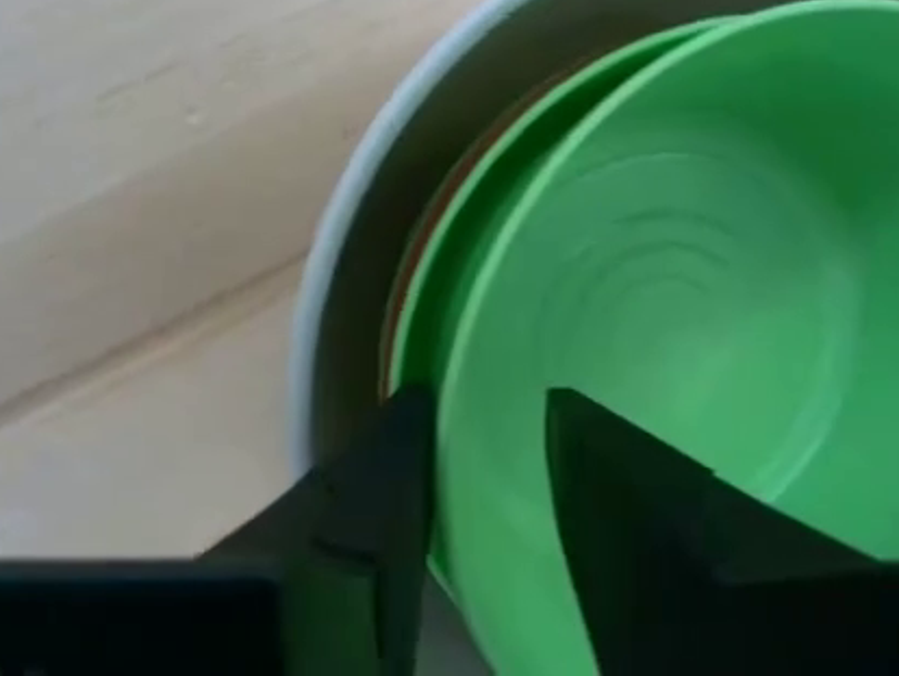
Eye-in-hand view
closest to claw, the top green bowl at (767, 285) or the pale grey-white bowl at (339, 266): the pale grey-white bowl
